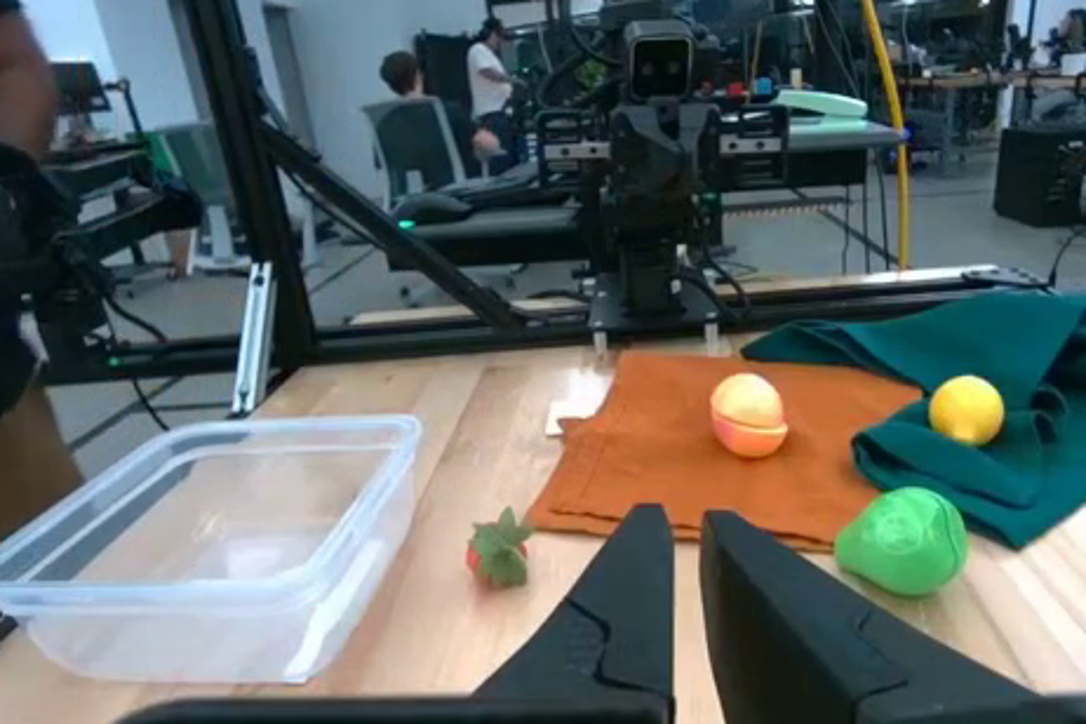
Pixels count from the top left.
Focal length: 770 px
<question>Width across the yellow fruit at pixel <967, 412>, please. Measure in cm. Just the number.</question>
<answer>4.1</answer>
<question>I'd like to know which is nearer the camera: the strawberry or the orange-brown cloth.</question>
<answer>strawberry</answer>
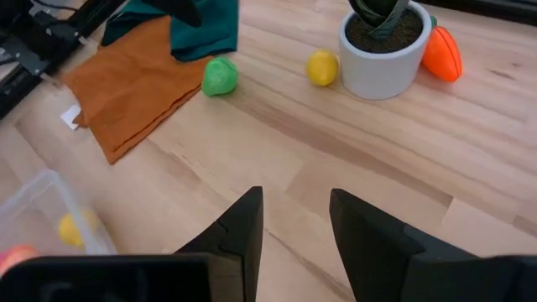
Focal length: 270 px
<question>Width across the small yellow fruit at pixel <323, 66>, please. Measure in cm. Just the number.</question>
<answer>3.9</answer>
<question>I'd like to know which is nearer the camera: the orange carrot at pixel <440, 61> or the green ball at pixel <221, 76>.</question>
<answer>orange carrot</answer>
